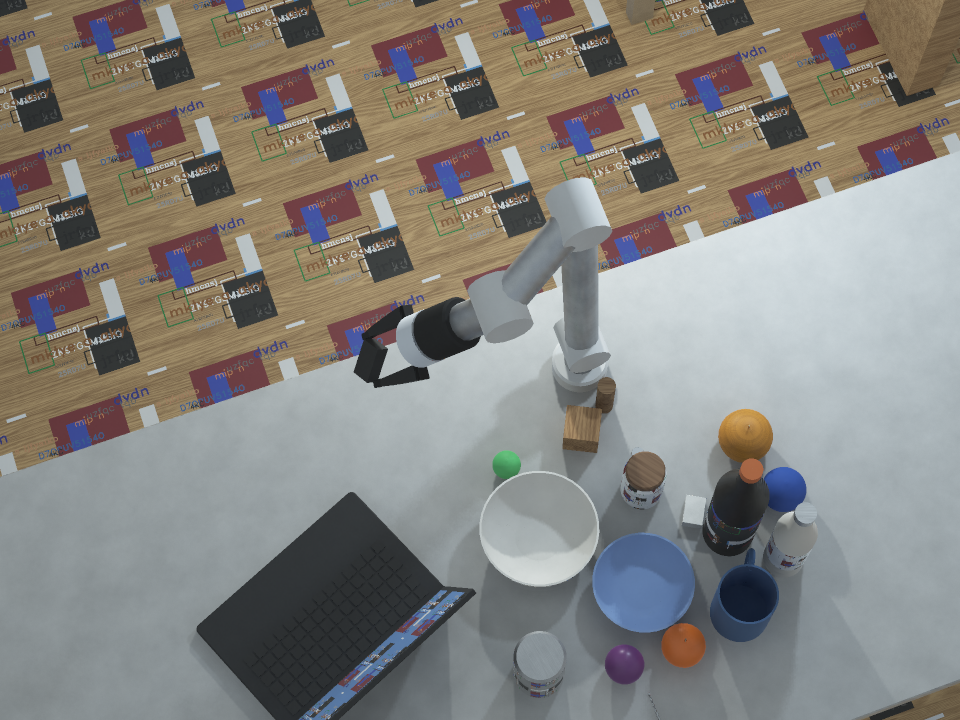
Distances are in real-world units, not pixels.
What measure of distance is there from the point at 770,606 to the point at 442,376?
1.985ft

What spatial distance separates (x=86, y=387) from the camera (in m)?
3.682

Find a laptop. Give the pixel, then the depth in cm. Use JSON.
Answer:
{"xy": [329, 616], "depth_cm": 277.8}

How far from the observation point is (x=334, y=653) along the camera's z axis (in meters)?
2.758

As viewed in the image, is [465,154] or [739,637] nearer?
[739,637]

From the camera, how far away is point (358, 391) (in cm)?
291.7

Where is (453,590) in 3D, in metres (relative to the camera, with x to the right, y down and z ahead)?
(-0.038, 0.327, 2.707)

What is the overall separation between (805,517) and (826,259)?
1.795 feet

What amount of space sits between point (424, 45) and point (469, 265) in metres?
0.506

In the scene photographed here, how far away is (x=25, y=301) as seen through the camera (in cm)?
374.9

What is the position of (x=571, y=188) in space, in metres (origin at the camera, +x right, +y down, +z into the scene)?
(0.114, -0.214, 2.383)

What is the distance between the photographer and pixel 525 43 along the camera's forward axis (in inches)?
155.18

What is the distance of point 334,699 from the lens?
2.648m

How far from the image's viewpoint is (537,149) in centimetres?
385.3

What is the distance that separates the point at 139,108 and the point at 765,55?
1287 millimetres

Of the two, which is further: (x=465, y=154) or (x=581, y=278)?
(x=465, y=154)

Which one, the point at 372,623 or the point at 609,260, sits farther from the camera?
the point at 609,260

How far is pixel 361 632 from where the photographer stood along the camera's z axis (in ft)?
9.086
